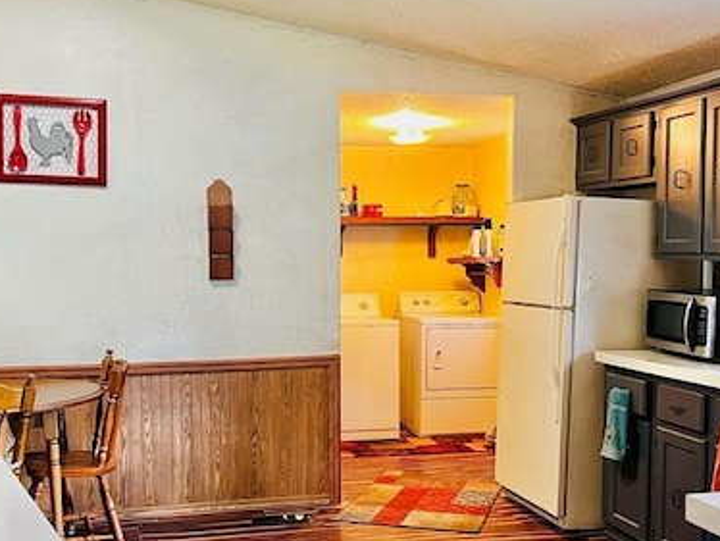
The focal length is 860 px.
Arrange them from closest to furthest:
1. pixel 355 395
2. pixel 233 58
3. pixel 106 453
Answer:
pixel 106 453, pixel 233 58, pixel 355 395

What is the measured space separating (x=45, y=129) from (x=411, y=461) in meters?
3.06

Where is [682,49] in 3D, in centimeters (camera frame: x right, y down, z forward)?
(146, -100, 398)

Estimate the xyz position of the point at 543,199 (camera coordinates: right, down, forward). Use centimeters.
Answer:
(96, -37, 455)

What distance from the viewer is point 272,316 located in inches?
172

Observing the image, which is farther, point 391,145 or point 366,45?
point 391,145

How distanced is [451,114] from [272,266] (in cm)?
169

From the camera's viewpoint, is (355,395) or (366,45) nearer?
(366,45)

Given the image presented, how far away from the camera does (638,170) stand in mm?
4275

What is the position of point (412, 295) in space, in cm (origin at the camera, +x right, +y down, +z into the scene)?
(43, 21, 696)

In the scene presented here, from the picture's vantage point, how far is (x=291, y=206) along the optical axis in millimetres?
4412

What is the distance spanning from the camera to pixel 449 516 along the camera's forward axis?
14.3ft

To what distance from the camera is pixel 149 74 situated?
4193 mm

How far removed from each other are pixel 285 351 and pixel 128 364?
818 millimetres

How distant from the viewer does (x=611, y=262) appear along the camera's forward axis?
4090 millimetres

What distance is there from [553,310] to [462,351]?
7.56 ft

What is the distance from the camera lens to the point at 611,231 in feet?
13.4

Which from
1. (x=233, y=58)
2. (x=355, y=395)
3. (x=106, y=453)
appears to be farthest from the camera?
(x=355, y=395)

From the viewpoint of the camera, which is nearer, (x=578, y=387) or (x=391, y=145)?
(x=578, y=387)

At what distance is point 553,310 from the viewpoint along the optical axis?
4136mm

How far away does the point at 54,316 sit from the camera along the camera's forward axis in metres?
4.06

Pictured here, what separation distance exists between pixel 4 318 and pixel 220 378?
41.6 inches

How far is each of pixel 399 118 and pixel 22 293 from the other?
8.60 ft
